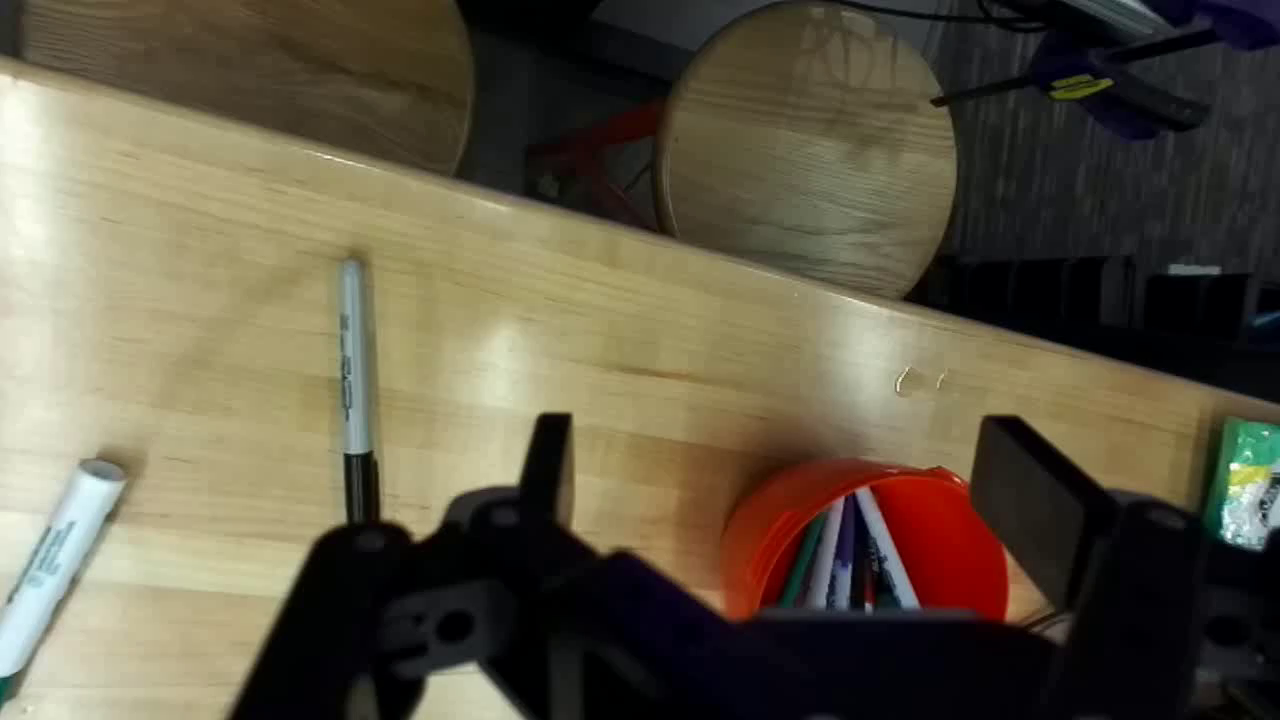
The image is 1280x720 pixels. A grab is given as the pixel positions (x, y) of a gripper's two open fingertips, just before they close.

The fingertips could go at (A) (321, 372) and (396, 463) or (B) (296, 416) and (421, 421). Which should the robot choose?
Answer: B

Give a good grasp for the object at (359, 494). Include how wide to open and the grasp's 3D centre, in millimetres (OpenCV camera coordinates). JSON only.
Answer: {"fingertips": [[318, 387], [397, 386]], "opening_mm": 34, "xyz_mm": [-127, 12, 331]}

